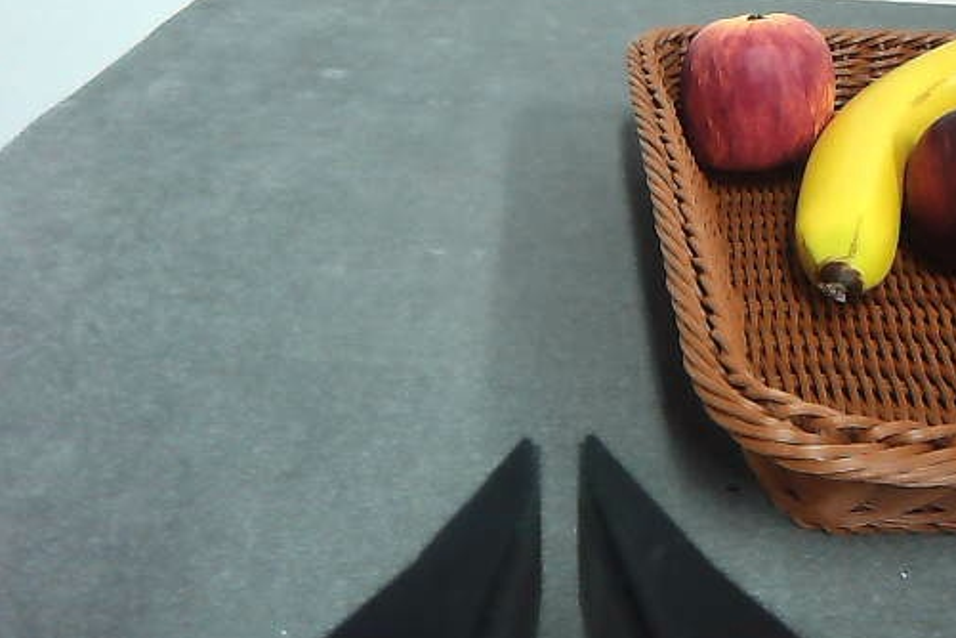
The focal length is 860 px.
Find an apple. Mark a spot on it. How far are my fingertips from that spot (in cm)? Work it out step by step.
Where the fingertips would meet: at (567, 463), depth ≈ 12.3 cm
Apple: at (756, 71), depth ≈ 37.1 cm
Forward = object depth - fingertip depth = 37.1 - 12.3 = 24.8 cm
Right of the fingertips ≈ 8.3 cm
Down from the fingertips ≈ -10.8 cm
Total distance = sqrt(forward^2 + right^2 + down^2) = sqrt(24.8^2 + 8.3^2 + (-10.8)^2) = 28.3 cm
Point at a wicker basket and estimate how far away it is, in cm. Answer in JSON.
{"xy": [941, 402], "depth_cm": 29.2}
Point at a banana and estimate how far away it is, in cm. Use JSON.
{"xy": [848, 207], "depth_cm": 32.6}
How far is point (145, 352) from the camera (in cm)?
30.6
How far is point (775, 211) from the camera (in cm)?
38.8
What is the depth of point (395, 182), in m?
0.416
